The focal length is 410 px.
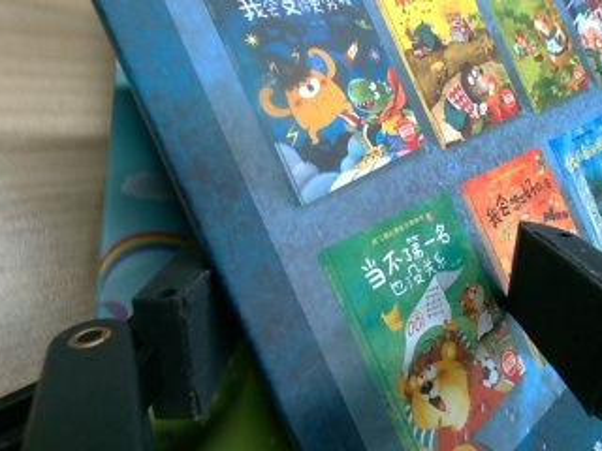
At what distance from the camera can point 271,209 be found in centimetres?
8.0

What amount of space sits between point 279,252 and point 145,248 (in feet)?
0.129

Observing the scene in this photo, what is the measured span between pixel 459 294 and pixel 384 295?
0.021 m

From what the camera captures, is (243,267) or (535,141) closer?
(243,267)

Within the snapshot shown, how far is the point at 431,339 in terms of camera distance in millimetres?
86

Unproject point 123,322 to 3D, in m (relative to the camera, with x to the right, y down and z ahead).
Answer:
(-0.029, 0.016, 0.069)

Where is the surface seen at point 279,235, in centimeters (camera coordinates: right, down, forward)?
(-0.4, 0.2, 7.9)

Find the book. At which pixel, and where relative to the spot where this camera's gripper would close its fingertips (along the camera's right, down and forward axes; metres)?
(429,188), offset (0.011, -0.017, -0.016)

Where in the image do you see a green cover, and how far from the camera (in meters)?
[222, 423], 0.080 meters

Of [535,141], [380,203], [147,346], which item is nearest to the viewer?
[147,346]

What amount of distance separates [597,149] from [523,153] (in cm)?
5.6

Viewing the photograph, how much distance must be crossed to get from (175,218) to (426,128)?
65 mm

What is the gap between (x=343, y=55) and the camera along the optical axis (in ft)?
0.313

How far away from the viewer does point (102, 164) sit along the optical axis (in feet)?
0.419

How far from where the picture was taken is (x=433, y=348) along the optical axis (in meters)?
0.086

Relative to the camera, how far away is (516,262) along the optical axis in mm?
92

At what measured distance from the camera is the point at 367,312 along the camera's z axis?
82 mm

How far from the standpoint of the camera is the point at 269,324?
7.4 centimetres

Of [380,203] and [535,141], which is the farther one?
[535,141]
